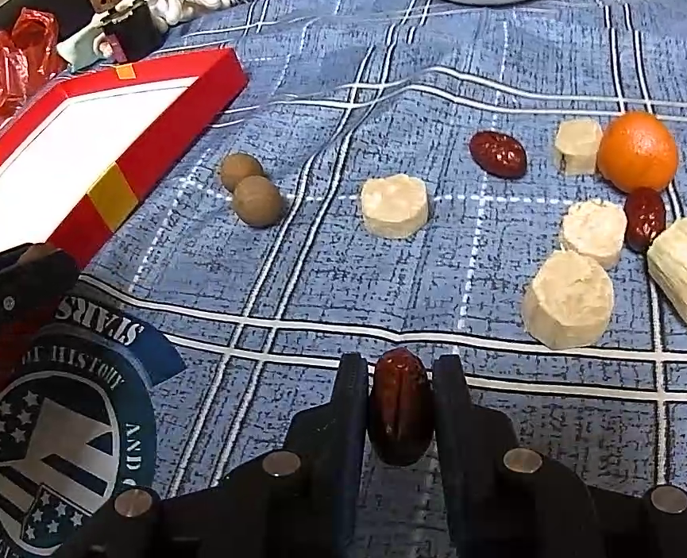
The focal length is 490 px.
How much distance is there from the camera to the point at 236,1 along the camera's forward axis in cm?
44.7

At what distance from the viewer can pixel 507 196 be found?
0.649 ft

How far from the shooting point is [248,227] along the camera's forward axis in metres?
0.230

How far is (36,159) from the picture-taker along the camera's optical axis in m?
0.358

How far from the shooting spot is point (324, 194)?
0.230 meters

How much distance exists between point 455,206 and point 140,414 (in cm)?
15.5

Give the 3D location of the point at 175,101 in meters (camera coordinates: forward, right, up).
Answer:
(0.269, -0.103, 0.104)

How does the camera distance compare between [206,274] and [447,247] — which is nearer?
[447,247]

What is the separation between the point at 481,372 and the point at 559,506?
0.296ft

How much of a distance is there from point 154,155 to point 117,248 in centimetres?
6.6

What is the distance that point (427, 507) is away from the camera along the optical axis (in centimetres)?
13.0

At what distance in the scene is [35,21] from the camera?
0.741 meters

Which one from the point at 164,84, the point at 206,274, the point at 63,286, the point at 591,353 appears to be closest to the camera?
the point at 591,353

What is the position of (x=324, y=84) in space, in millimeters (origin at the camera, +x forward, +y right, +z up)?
(289, -14, 121)

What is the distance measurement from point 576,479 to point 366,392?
5.1 cm

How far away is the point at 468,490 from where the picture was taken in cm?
7.2

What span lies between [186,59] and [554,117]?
265mm

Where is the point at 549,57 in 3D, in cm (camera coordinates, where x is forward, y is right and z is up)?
(24.6, 11.8, 12.9)

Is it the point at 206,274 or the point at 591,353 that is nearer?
the point at 591,353

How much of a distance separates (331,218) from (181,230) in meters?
0.081

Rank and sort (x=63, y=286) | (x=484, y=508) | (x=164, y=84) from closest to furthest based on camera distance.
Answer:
(x=484, y=508), (x=63, y=286), (x=164, y=84)

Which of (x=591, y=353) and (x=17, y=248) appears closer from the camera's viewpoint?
(x=591, y=353)

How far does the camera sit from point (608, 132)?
0.172 meters
